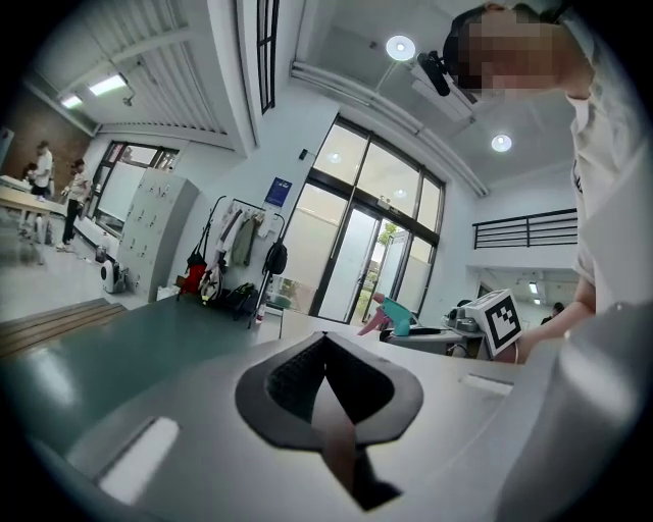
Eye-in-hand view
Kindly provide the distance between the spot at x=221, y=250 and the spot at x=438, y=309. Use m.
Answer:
4.28 metres.
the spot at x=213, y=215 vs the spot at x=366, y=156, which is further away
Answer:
The spot at x=366, y=156.
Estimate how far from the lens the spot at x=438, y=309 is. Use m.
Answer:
3.03 metres.
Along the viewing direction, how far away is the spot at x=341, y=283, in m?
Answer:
2.82 metres.
